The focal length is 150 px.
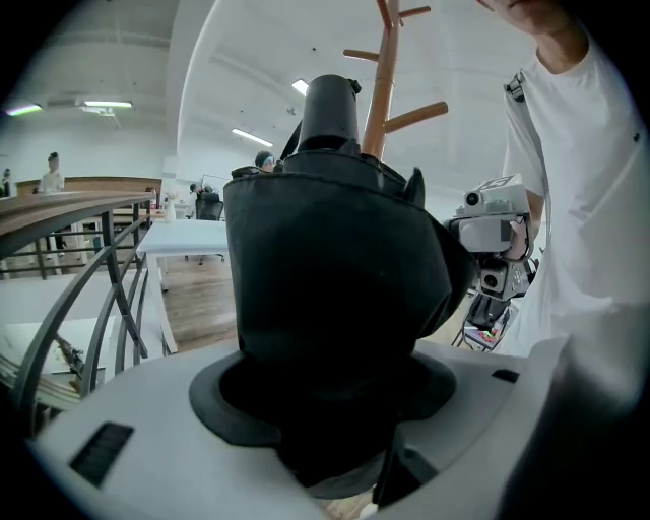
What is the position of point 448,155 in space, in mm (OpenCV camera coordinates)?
(3227, -2683, 2928)

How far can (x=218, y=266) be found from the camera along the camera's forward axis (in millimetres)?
2164

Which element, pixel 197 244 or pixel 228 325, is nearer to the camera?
pixel 197 244

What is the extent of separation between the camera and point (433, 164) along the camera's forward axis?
3429 millimetres

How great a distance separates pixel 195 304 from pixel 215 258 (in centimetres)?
138.2

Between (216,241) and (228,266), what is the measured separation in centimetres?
168.6

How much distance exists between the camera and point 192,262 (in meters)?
2.013

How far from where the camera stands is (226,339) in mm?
1039

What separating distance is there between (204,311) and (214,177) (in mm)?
4519

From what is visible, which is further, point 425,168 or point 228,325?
point 425,168

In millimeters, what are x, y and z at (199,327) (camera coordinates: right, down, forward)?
(-1083, 602, 1037)

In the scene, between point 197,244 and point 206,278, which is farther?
point 206,278

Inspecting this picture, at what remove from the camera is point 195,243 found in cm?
72.8

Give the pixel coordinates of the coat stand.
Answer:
(384, 72)

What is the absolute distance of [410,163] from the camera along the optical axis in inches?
151.87

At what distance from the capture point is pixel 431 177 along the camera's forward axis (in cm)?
384.4

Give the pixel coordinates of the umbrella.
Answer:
(330, 265)

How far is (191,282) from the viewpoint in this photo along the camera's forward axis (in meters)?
1.555

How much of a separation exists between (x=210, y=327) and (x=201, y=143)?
5.067 metres
